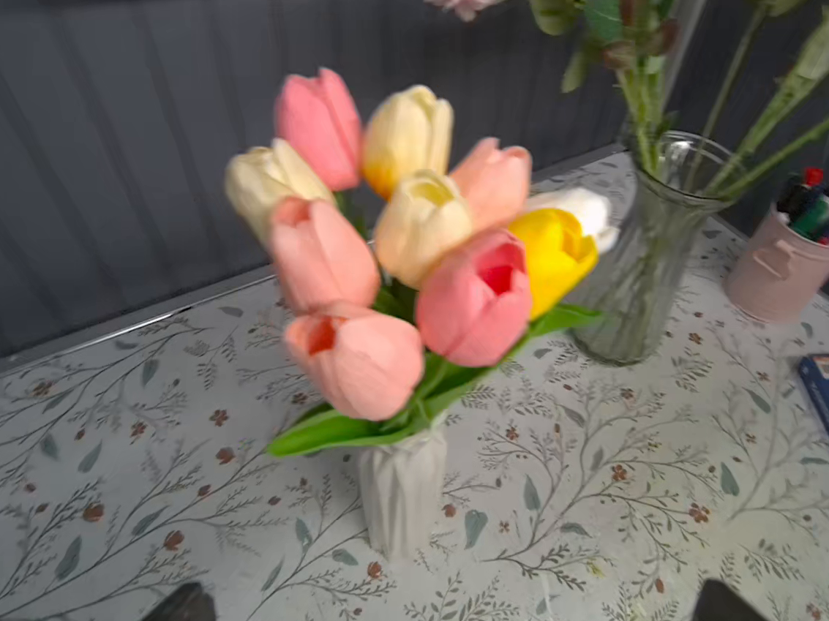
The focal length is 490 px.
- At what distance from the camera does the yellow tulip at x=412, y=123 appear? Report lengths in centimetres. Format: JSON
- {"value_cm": 18.4}
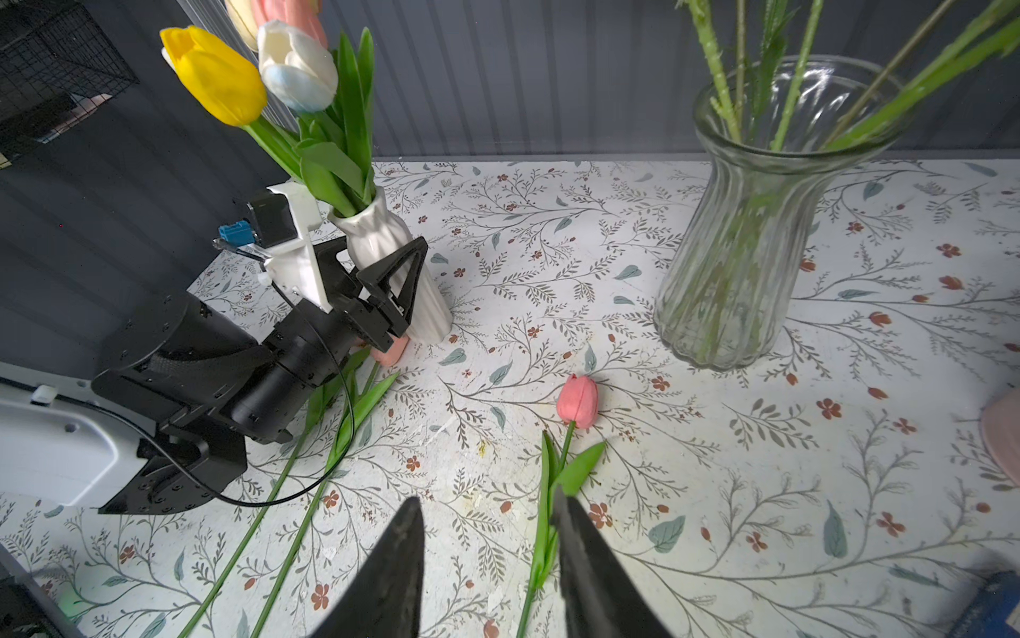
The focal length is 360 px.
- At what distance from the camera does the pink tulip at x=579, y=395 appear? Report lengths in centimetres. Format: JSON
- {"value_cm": 31.8}
